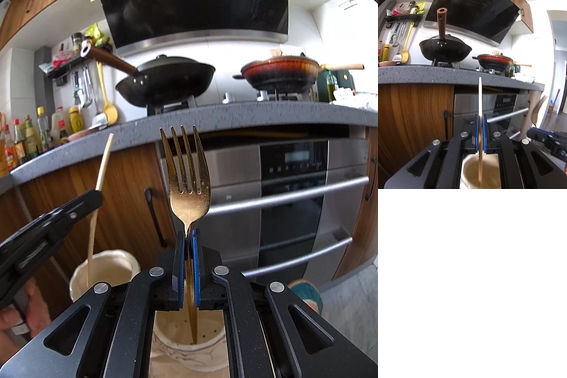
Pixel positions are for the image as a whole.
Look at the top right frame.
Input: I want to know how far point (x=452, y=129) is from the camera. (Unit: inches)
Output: 12.9 inches.
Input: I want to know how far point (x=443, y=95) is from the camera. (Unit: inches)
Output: 10.9 inches.
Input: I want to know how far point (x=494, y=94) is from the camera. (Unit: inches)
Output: 15.7 inches.
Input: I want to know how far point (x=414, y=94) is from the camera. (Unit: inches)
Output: 8.9 inches.
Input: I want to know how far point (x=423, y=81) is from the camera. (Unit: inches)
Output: 8.3 inches.
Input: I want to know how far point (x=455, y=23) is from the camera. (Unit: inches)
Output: 24.4 inches.
